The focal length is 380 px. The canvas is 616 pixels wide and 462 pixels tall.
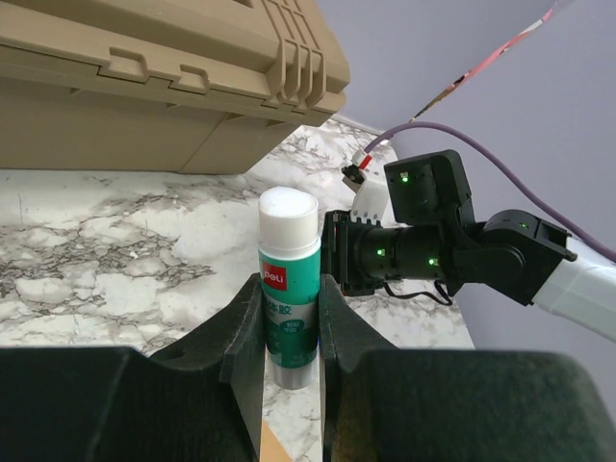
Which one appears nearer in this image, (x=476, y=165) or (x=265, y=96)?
(x=265, y=96)

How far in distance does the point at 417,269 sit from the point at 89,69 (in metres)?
0.316

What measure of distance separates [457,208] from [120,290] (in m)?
0.327

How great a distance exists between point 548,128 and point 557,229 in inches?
19.44

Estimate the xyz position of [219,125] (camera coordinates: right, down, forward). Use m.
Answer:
(-0.094, -0.113, 0.388)

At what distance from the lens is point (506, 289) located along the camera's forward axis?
1.073ft

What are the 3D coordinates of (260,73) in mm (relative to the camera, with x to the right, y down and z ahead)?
(-45, -143, 332)

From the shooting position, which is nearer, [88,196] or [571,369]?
[571,369]

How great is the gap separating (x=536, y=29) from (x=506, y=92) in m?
0.126

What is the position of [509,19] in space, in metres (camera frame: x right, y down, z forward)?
(0.387, -0.421, 0.727)

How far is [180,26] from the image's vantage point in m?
0.262

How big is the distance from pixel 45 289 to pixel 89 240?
0.060 metres

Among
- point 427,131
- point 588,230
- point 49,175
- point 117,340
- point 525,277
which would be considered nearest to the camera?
point 525,277

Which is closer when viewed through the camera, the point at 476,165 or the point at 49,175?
the point at 49,175

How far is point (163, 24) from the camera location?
25.4cm

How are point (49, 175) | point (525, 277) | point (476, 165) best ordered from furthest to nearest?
point (476, 165), point (49, 175), point (525, 277)

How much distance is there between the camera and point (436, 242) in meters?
0.360

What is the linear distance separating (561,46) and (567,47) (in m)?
0.011

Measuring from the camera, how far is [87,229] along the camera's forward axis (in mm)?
364

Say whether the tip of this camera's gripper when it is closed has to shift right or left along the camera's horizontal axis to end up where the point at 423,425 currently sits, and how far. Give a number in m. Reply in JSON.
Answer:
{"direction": "right", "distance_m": 0.017}

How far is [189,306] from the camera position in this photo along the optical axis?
1.312 feet

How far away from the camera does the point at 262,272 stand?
119mm

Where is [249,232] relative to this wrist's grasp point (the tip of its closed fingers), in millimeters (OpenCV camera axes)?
(-75, -23, 352)

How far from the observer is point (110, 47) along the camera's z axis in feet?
0.781

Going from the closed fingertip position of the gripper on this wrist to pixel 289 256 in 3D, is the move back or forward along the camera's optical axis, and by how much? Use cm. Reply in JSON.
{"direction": "back", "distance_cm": 3.9}

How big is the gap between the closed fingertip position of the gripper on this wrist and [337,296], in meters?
0.034

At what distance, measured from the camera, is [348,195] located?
2.300 feet
